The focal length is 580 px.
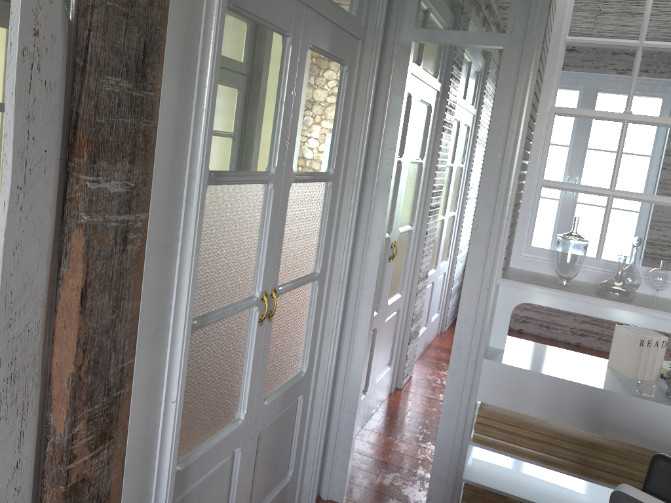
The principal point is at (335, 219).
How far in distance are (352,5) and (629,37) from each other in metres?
1.21

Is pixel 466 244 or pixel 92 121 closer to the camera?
pixel 92 121

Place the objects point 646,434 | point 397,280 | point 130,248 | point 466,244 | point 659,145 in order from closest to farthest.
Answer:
point 130,248
point 646,434
point 659,145
point 397,280
point 466,244

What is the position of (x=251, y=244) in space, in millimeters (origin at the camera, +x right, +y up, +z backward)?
(-267, -81, -1837)

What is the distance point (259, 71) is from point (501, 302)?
1.54 metres

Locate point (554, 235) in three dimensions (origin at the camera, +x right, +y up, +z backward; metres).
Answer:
(0.99, -0.07, -2.64)

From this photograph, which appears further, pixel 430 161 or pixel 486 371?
pixel 430 161

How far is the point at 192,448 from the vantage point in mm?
1725

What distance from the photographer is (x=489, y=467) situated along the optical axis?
8.62 feet

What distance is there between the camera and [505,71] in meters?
2.32

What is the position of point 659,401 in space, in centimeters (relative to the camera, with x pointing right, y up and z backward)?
(125, -70, -223)

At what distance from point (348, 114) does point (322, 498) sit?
1.80m

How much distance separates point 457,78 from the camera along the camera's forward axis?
13.2 ft

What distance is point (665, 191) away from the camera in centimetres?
246

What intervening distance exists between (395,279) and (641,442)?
171 cm

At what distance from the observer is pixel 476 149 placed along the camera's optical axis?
17.9 feet

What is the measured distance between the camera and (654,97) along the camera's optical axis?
8.05ft

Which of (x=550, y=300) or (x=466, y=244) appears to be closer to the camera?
(x=550, y=300)

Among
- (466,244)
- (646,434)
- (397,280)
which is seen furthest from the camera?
(466,244)

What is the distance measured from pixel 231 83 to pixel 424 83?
205cm

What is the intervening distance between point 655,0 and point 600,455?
6.16 feet

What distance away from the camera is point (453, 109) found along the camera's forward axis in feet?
13.5

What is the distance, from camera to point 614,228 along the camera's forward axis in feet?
8.35
